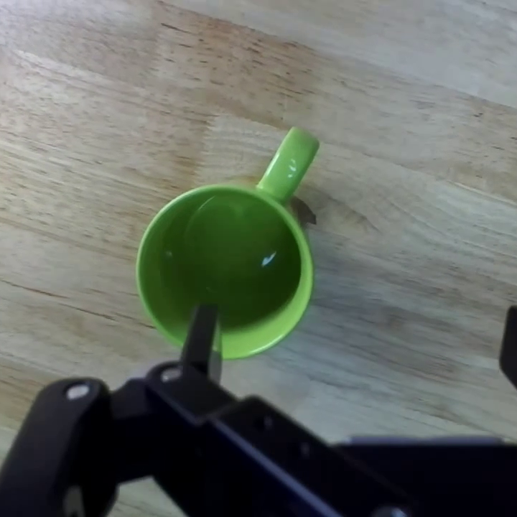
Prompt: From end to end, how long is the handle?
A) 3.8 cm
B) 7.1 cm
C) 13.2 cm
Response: A

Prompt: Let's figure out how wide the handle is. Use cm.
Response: 1.7 cm

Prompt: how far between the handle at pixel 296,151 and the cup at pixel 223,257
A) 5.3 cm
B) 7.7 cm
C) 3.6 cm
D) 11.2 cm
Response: D

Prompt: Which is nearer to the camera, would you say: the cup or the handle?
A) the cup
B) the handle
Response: B

